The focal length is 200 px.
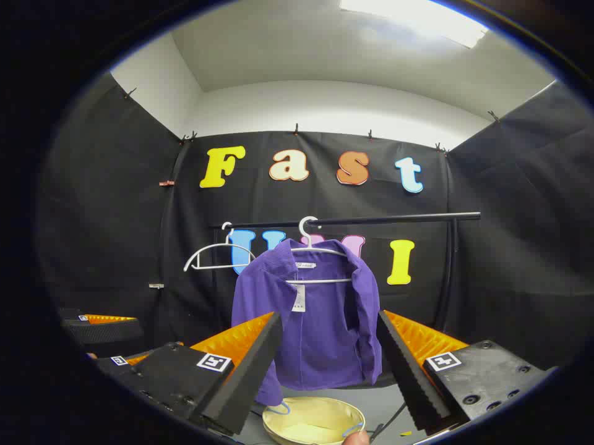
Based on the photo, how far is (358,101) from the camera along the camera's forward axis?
1567 millimetres

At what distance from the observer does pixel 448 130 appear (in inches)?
56.07

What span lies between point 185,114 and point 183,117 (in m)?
0.054

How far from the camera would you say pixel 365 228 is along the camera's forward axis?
1.051 metres

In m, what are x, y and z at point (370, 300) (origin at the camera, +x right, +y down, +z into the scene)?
(0.188, 0.237, 0.462)

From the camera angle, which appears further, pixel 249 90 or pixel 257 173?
pixel 249 90

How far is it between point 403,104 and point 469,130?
92.1 centimetres

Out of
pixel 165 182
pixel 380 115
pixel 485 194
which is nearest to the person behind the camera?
pixel 485 194

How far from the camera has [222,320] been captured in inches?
39.55

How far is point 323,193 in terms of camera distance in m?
1.091

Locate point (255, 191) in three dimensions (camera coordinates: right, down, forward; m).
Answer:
(-0.239, -0.194, 1.092)

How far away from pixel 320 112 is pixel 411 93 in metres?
1.268

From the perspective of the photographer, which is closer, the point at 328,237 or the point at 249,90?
the point at 328,237

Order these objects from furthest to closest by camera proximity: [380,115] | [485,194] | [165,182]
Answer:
[380,115] → [165,182] → [485,194]

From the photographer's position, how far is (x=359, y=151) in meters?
1.130

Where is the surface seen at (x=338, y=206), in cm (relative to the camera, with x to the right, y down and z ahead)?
(22.7, -10.4, 107.8)

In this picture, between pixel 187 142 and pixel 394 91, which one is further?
pixel 394 91

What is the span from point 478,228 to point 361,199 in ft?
2.494

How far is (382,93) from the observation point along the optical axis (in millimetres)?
1572

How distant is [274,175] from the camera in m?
1.112

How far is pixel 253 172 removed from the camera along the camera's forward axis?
3.657 feet

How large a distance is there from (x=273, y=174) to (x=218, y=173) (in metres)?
0.346

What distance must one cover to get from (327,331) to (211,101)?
2.267 metres
